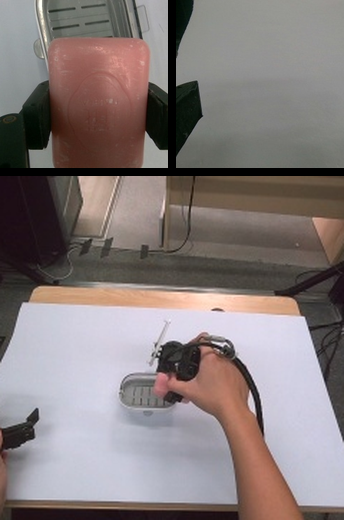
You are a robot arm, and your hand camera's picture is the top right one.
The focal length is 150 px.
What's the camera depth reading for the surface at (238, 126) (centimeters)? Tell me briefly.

The depth is 13.9 cm.

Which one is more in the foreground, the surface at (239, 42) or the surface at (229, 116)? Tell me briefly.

I'd say the surface at (229, 116).

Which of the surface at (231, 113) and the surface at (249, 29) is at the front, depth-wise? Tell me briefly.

The surface at (231, 113) is closer to the camera.

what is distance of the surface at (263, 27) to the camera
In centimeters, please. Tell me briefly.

About 23.2 cm from the camera.

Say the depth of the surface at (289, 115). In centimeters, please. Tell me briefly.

The depth is 14.5 cm.

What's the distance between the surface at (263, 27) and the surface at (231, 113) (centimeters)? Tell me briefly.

roughly 14.7 cm

